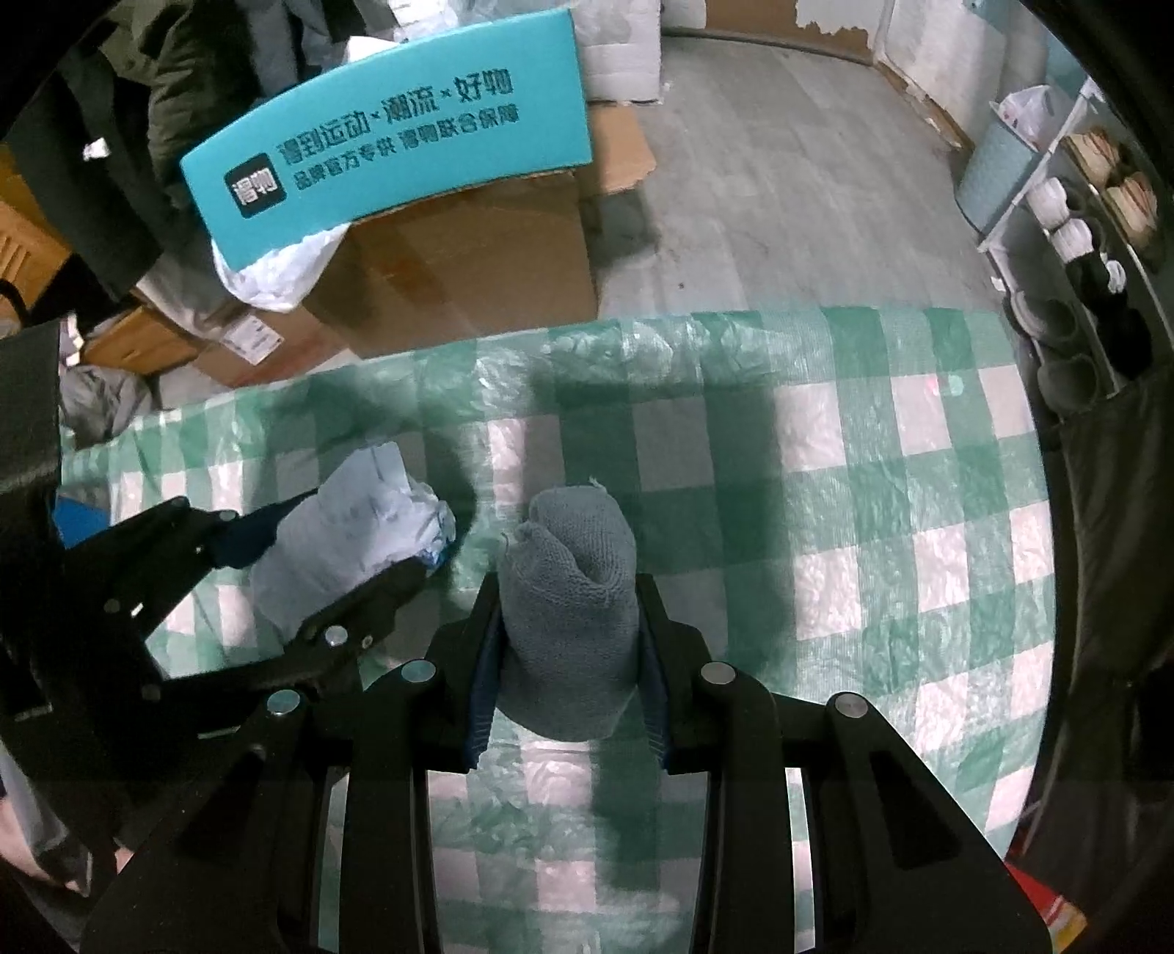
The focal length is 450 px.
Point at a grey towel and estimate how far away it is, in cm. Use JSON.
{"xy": [569, 564], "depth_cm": 8.8}
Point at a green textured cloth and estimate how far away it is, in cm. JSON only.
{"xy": [829, 492], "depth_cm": 16.5}
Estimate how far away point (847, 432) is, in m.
0.164
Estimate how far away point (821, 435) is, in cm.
16.7
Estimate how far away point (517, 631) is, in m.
0.092
